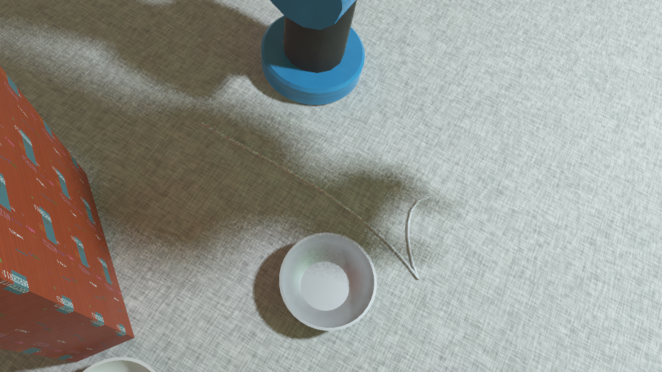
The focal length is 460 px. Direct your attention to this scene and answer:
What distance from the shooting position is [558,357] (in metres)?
0.541

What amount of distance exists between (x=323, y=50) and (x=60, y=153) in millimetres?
316

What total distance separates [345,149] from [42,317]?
0.395m

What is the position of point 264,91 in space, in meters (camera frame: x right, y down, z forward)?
(-0.091, -0.129, 0.637)

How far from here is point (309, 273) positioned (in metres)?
0.538

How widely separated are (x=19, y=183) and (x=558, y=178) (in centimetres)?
62.0

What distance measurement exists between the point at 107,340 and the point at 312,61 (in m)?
0.394

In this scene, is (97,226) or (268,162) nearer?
(97,226)

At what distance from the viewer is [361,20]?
0.714 metres

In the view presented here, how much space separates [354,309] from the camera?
516mm

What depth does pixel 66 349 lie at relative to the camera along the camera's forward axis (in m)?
0.413

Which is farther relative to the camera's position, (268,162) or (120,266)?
(268,162)

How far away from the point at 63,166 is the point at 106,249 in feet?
0.340

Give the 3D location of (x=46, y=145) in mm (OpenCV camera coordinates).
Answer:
(-259, -37, 422)

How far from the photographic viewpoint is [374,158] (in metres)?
0.617

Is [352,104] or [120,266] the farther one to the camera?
[352,104]

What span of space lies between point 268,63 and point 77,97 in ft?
0.811

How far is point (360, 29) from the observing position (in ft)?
2.314

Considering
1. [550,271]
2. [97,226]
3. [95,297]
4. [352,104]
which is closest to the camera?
[95,297]

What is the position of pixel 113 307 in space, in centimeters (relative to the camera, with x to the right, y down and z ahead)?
(-20.9, 11.7, 44.7)

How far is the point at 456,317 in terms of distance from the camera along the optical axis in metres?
0.545

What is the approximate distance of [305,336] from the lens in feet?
1.683

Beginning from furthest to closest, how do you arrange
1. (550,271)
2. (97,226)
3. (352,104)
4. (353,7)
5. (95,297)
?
1. (352,104)
2. (550,271)
3. (353,7)
4. (97,226)
5. (95,297)
